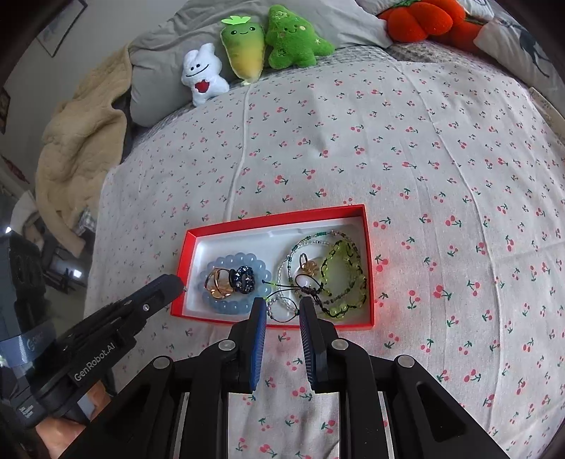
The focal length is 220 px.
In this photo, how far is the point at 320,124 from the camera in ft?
0.878

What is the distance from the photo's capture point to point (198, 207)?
29.7 cm

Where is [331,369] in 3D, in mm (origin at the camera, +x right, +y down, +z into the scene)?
(18, 45, 71)

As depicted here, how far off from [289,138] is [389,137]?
14.3 cm

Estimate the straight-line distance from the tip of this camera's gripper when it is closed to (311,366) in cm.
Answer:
5.6

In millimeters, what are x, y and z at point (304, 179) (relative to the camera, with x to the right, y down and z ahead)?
(24, -80, 243)

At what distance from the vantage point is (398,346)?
0.150 meters

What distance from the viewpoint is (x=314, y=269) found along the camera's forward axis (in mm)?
174

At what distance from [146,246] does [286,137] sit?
29.0cm

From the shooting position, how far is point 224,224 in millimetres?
201

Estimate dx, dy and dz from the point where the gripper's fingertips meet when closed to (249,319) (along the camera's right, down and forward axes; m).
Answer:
(-0.017, -0.003, -0.032)

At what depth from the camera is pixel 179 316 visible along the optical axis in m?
0.180

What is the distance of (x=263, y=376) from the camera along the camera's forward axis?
0.181 m

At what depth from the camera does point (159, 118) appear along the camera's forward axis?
58.7 cm

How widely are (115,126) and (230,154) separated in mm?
645

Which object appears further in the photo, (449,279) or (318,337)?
(449,279)

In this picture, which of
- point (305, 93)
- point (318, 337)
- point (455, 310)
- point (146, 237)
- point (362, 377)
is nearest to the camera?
point (362, 377)

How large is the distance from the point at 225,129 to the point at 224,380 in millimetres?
385

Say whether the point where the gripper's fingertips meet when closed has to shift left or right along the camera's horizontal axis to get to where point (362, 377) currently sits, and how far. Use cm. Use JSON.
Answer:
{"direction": "right", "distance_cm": 2.5}

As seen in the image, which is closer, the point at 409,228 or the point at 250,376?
the point at 250,376

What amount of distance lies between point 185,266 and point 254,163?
175 millimetres

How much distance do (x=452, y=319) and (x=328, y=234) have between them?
5.39 inches

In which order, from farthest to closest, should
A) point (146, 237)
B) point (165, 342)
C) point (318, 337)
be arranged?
point (146, 237)
point (165, 342)
point (318, 337)

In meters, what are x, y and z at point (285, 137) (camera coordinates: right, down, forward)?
(0.002, -0.163, 0.291)

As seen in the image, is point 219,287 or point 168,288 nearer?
point 168,288

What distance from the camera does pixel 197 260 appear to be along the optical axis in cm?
21.6

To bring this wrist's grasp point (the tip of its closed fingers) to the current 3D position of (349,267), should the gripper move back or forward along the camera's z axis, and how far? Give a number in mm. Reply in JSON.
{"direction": "forward", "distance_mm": 30}
